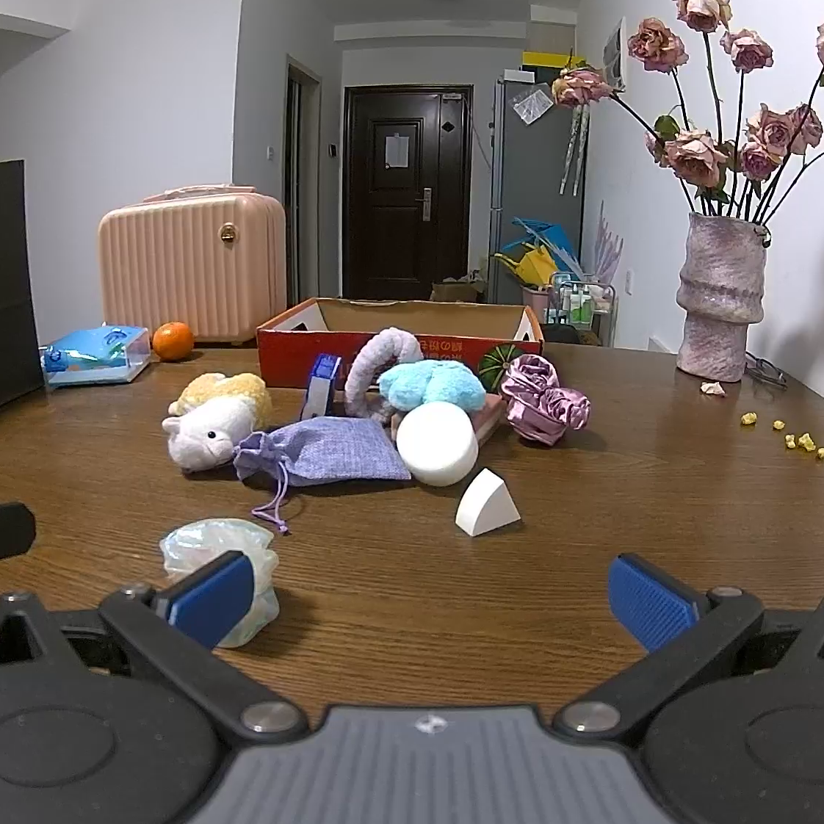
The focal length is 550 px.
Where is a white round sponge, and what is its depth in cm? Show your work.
Position in the image: (438, 442)
Opposite edges: (406, 466), (472, 422)
Size in pixels = sqrt((472 - 406)^2 + (466 - 422)^2) = 79 px
Physical size: about 5.9 cm
Distance from the camera = focal length * physical size / size in pixels = 550 * 5.9 / 79 = 41.1 cm
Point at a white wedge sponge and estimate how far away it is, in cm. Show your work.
Position in the image: (486, 503)
Opposite edges: (455, 516), (509, 491)
Size in pixels = sqrt((509 - 455)^2 + (516 - 491)^2) = 60 px
Physical size: about 4.0 cm
Distance from the camera = focal length * physical size / size in pixels = 550 * 4.0 / 60 = 36.7 cm
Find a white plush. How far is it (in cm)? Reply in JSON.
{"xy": [206, 436], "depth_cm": 41.4}
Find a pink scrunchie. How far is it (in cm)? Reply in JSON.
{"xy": [541, 400], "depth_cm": 51.8}
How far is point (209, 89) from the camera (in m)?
2.444
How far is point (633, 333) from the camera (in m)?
1.913
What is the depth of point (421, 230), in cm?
479.8
